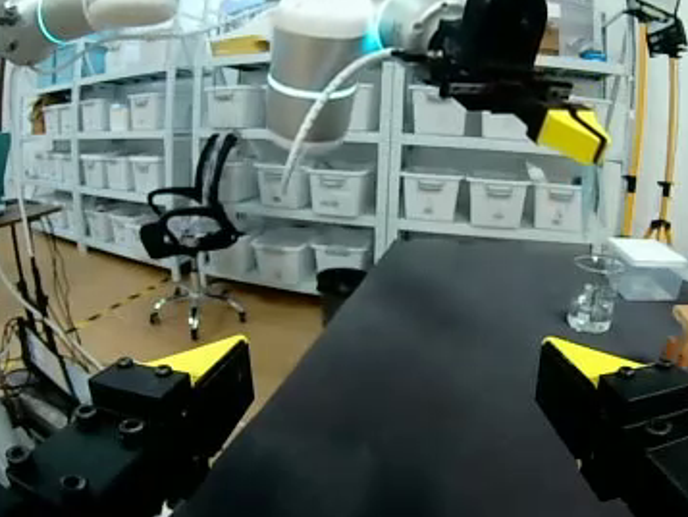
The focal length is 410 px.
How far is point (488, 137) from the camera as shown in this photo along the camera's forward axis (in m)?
1.76

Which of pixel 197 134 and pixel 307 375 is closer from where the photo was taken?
pixel 307 375

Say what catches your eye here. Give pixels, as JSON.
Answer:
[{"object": "glass beaker", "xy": [596, 296]}]

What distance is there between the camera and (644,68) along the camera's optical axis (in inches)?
51.17

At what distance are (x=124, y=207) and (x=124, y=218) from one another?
28.4 cm

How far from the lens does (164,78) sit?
2467mm

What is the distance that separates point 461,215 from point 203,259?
1.57 metres

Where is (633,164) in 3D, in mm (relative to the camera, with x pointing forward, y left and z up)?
(1470, -1303, 388)

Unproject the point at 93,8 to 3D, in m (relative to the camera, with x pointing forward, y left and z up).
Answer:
(0.384, 0.345, 0.303)

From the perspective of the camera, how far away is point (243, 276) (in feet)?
7.76

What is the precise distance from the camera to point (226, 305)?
2.24m

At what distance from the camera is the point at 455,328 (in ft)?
1.52

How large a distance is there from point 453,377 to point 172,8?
557mm

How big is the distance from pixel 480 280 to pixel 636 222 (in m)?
2.05

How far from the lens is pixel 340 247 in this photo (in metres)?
2.17

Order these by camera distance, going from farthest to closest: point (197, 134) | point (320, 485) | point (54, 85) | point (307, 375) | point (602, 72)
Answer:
1. point (54, 85)
2. point (197, 134)
3. point (602, 72)
4. point (307, 375)
5. point (320, 485)

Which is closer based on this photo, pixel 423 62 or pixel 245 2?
pixel 423 62

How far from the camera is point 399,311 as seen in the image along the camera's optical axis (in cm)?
51.0
